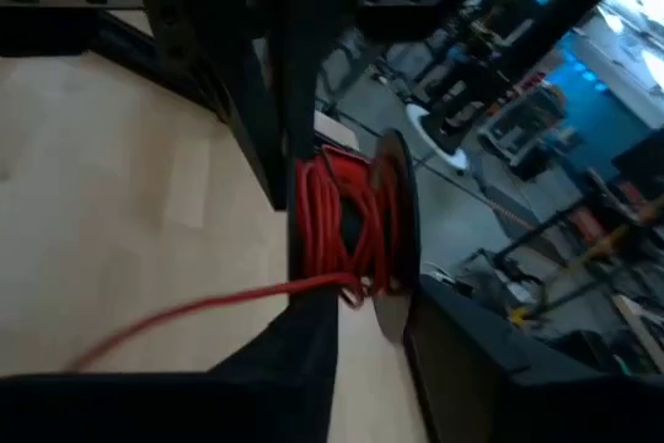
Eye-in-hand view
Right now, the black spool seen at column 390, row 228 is 18 millimetres from the gripper tips.
